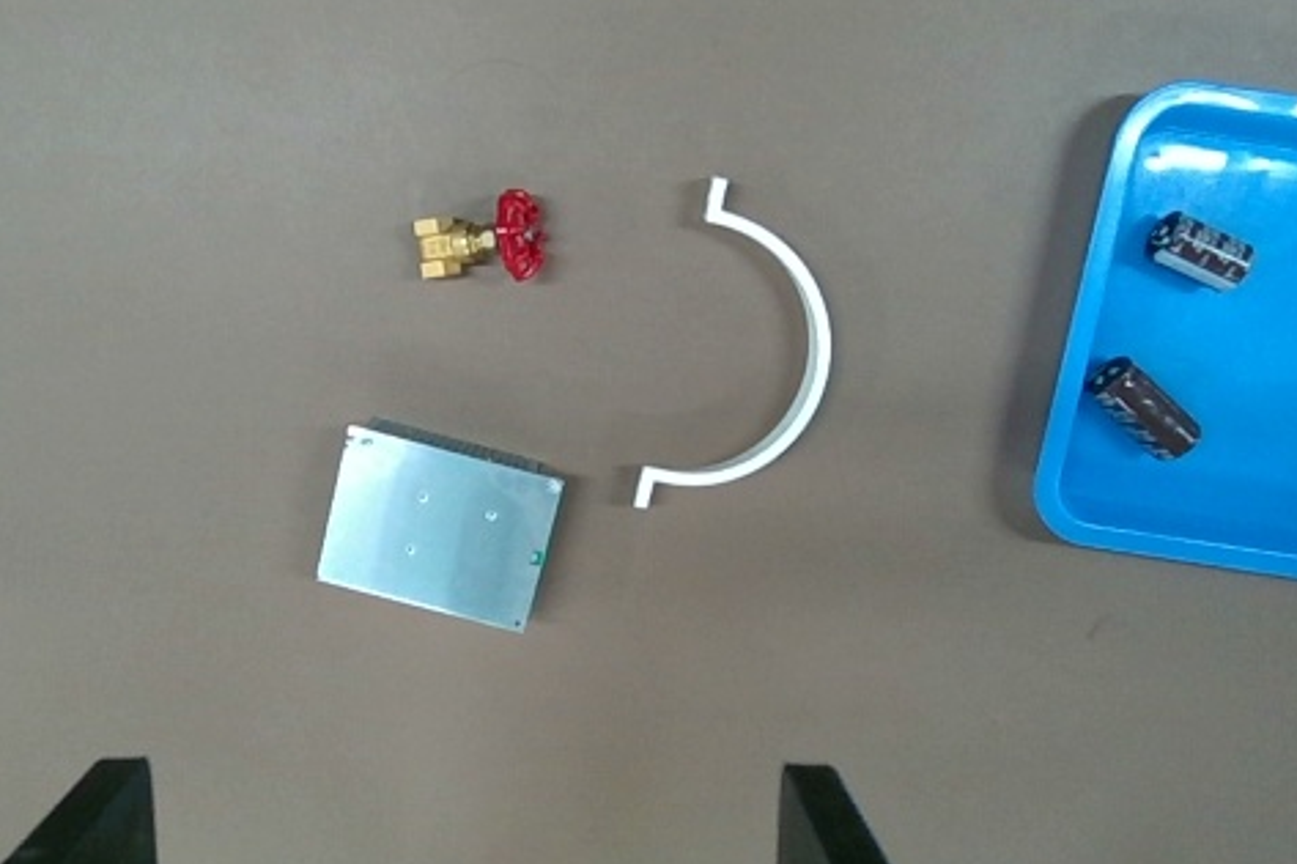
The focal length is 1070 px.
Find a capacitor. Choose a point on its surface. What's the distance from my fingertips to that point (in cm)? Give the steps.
Where the fingertips would meet: at (465, 822), depth ≈ 16.4 cm
Capacitor: at (1122, 388), depth ≈ 60.3 cm
Forward = object depth - fingertip depth = 60.3 - 16.4 = 43.9 cm
Right of the fingertips ≈ 34.7 cm
Down from the fingertips ≈ -8.1 cm
Total distance = √(forward² + right² + down²) = √(43.9² + 34.7² + (-8.1)²) = 56.5 cm
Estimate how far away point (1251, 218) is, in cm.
60.8
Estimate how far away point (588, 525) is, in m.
0.662
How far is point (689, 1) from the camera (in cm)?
60.4
